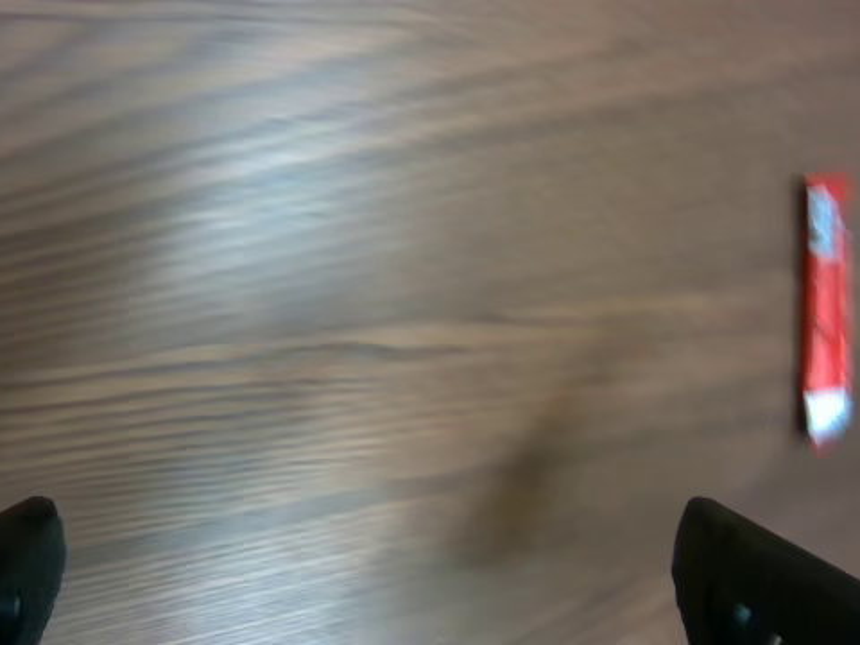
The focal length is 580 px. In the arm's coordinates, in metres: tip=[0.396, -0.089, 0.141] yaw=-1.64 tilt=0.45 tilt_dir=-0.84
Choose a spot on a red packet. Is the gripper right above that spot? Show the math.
Red packet: pixel (830, 190)
Where the gripper would land: (240, 359)
Error right in the image ≈ 0.325 m
Error up in the image ≈ 0.078 m
Image right, in the arm's axes = (cos(yaw), sin(yaw)) = (cos(-1.64), sin(-1.64)) = (-0.069, -0.998)
Image up, in the arm's axes = (-sin(yaw), cos(yaw)) = (0.998, -0.069)
Move = error right · image right + error up · image up = 0.325 · (-0.069, -0.998) + 0.078 · (0.998, -0.069) = (0.055, -0.330) m
Target = tip + move = (0.396, -0.089) + (0.055, -0.330) = (0.451, -0.419) m
Length of the move = √(0.055² + (-0.330)²) = 0.335 m
Lined up (within 0.02 m)? 0.335 ≥ 0.02, so no
